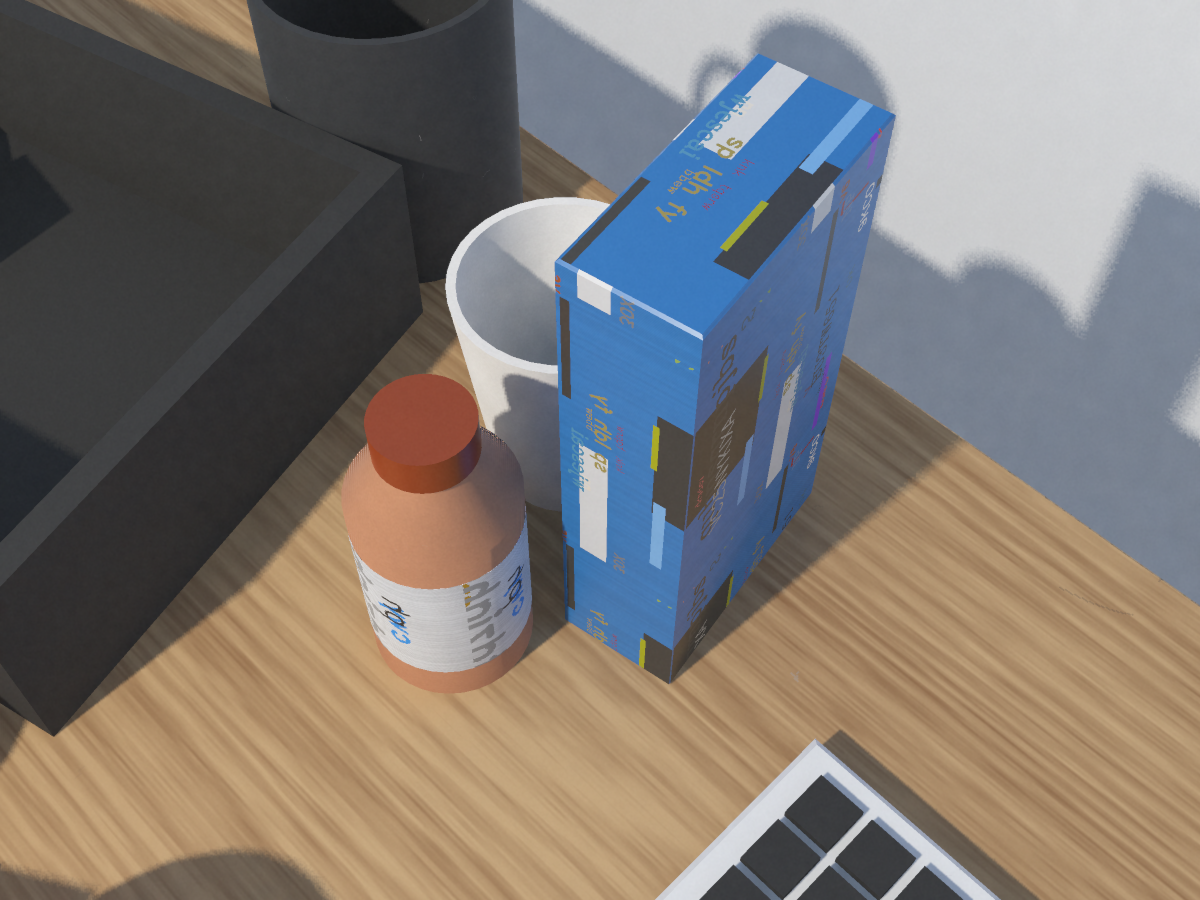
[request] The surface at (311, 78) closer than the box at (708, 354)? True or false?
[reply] false
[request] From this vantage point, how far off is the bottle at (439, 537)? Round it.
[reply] 39 cm
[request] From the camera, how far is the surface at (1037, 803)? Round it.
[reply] 44 cm
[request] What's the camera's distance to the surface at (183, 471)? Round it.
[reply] 45 cm
